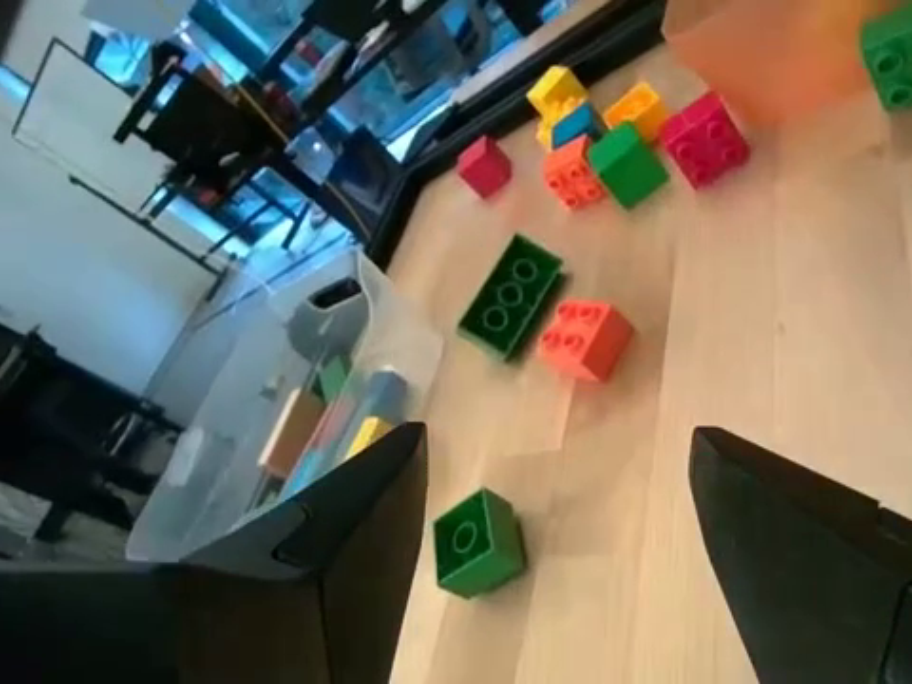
After flipping this image so left swaps with right, is the yellow block at pixel (641, 107) on the right or left? left
Counting the yellow block at pixel (641, 107) and the red cube at pixel (485, 168), how many lie further left in the image than the red cube at pixel (485, 168): one or none? none
